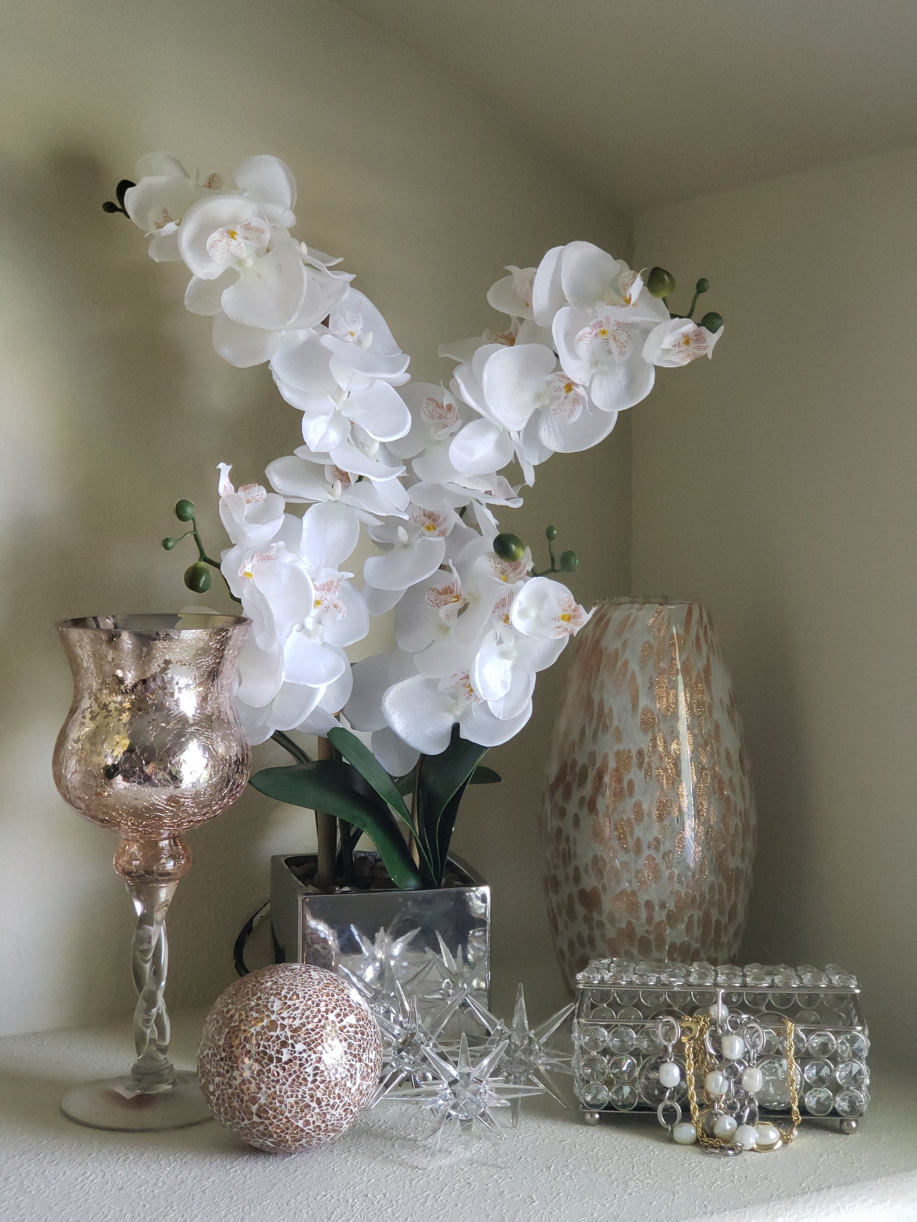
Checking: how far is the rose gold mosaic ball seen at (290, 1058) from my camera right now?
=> 94.6 cm.
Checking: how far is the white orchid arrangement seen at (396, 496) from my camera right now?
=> 107.1 cm.
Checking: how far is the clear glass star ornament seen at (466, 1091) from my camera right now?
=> 100.5 cm.
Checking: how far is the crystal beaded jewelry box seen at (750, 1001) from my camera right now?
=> 103.3 cm.
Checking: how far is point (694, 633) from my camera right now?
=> 116.4 cm.
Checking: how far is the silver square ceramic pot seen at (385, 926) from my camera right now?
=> 109.7 cm.
